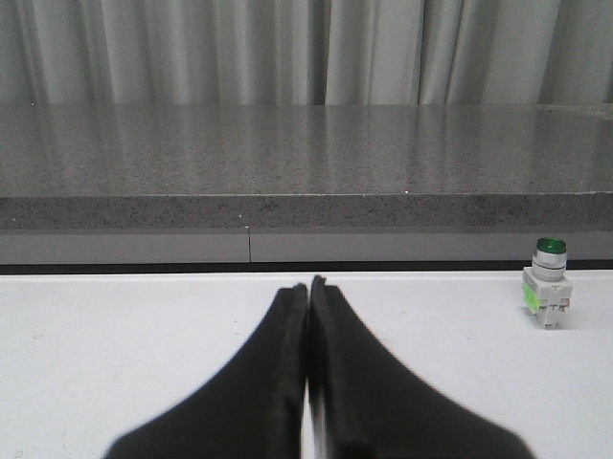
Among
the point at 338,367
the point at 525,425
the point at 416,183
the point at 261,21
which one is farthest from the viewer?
the point at 261,21

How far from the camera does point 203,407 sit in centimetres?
6.7

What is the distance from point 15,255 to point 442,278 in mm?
484

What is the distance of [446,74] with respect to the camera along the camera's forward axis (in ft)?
3.564

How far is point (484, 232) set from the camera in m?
0.531

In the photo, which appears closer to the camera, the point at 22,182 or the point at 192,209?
the point at 192,209

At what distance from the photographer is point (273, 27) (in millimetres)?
1084

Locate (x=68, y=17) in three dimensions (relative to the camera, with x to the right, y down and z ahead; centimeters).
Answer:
(-53.3, -42.6, 105.8)

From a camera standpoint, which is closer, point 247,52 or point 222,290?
point 222,290

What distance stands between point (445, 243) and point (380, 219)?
8.6cm

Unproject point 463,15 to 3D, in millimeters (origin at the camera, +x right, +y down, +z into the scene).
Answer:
(341, -423, 1038)

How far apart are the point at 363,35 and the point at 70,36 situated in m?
0.664

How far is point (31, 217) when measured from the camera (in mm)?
513

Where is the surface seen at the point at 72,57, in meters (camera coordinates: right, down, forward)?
(-0.539, -0.345, 1.086)

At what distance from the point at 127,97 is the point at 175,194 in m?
0.702

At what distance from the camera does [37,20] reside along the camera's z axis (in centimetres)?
103.1

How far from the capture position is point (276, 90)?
3.735ft

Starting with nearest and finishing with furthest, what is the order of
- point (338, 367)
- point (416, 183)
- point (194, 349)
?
point (338, 367)
point (194, 349)
point (416, 183)

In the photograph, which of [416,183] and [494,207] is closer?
[494,207]

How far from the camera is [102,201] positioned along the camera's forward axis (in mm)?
506

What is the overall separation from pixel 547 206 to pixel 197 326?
1.261ft

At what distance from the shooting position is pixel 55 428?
334mm

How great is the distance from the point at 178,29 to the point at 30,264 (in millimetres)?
684
